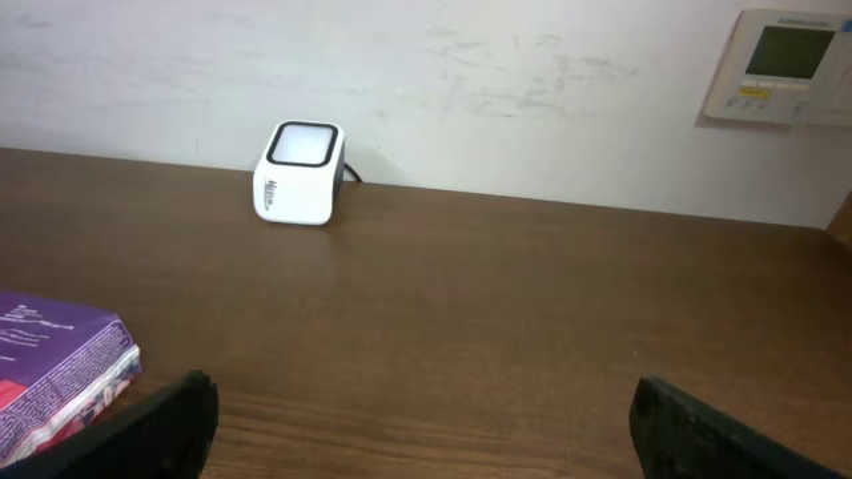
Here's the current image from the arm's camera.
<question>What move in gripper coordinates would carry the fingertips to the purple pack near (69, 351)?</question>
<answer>Left 7.9 inches, down 3.5 inches, forward 4.8 inches.</answer>
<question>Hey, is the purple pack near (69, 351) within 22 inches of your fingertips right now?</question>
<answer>Yes.</answer>
